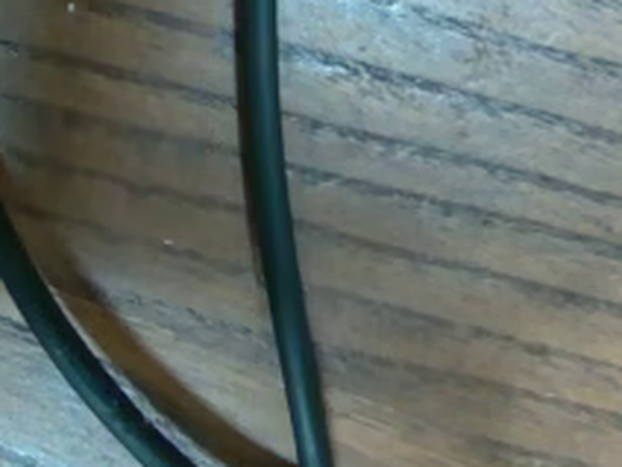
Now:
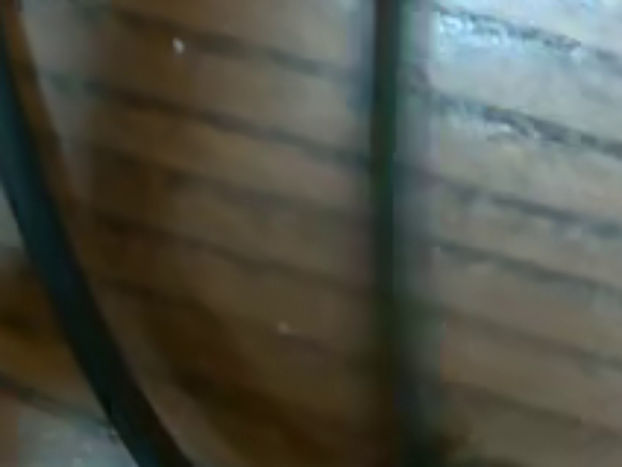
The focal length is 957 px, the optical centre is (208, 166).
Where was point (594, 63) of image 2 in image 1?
[409, 15]
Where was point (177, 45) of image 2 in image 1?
[71, 8]
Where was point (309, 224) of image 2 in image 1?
[185, 154]
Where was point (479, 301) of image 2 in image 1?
[327, 213]
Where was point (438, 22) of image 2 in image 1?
out of view
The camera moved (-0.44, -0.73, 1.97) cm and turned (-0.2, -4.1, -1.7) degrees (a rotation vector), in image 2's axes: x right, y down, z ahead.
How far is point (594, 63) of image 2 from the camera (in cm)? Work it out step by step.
Same point in image 1: (409, 15)
Lens distortion: small
Without the rotation = (409, 15) rotated by (0.2, 4.1, 1.7) degrees = (486, 16)
Parallax in x = 486 - 594 = -108 px
Pixels from centre = 486 - 208 = 278 px
Depth = (focal length · move right - pixels from centre · move ahead) / parallax = (957 · (-0.44) - 278 · 1.97) / (-108) = (-421.08 - 547.66) / (-108) = -968.74 / (-108) = 9.0 cm
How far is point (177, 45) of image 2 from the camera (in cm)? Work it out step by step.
Same point in image 1: (71, 8)
Lens distortion: small
Without the rotation = (71, 8) rotated by (0.2, 4.1, 1.7) degrees = (145, 3)
Parallax in y = 3 - 45 = -42 px
Pixels from centre = 3 - 166 = -163 px
Depth = (focal length · move down - pixels from centre · move ahead) / parallax = (957 · (-0.73) - (-163) · 1.97) / (-42) = (-698.61 - (-321.11)) / (-42) = -377.5 / (-42) = 9.0 cm
